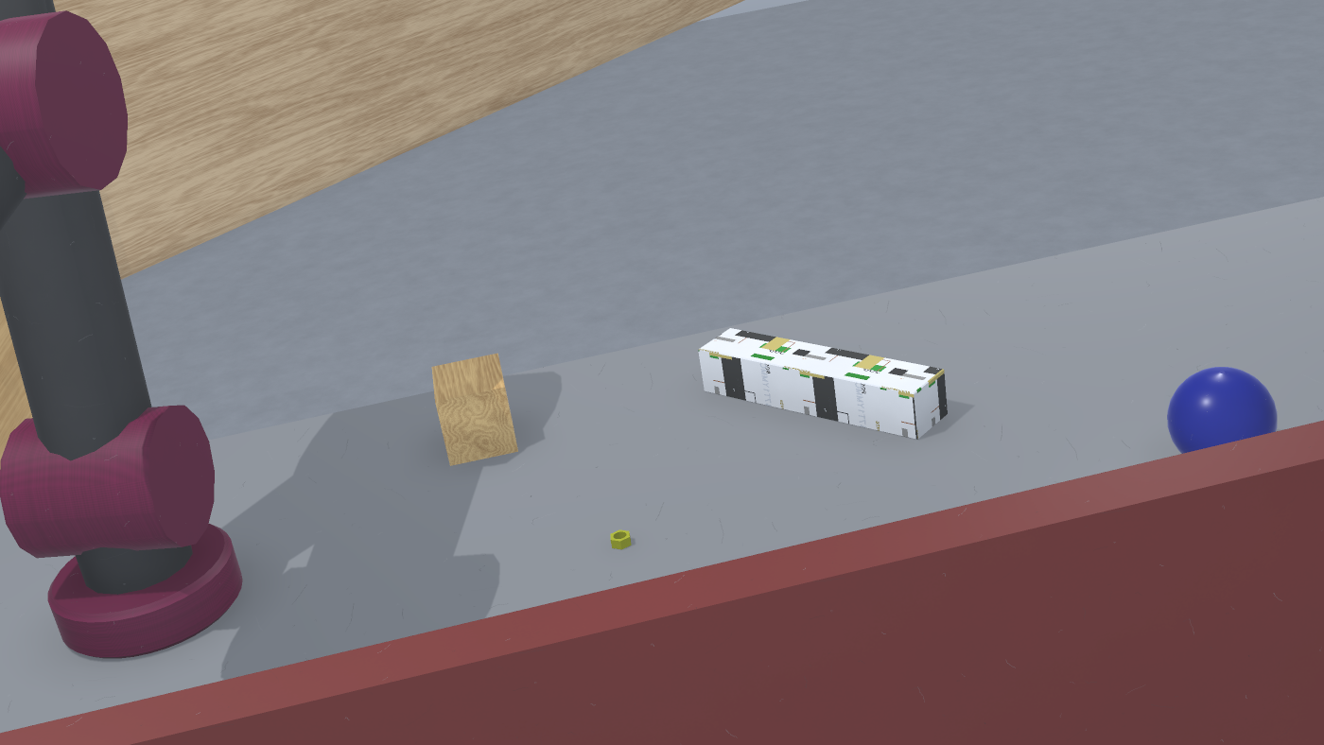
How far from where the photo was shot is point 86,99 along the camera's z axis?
2.680 feet

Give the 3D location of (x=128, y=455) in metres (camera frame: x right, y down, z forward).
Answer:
(-0.329, 0.051, 0.967)

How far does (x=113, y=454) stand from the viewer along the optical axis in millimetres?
969

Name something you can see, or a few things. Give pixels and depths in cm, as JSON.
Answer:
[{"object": "block", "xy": [474, 409], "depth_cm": 116.4}, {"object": "nut", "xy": [620, 539], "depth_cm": 103.4}]

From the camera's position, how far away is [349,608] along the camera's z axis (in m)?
1.019

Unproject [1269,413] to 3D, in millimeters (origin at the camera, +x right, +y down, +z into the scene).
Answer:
(380, 26, 981)

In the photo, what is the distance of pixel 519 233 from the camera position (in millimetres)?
3775

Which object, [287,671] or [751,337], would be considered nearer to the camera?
[287,671]

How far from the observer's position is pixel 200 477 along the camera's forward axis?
1.030 metres

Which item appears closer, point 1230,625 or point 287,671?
point 287,671

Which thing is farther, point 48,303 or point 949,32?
point 949,32

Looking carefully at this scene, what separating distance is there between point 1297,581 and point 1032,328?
2.583ft

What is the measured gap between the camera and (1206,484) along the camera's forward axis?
17.72 inches

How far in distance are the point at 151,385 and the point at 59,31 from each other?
2.586 metres

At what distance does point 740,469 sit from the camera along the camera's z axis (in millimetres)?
1108

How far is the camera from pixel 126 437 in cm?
97.4

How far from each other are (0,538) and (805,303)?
2132mm

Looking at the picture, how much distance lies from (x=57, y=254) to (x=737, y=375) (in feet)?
1.633
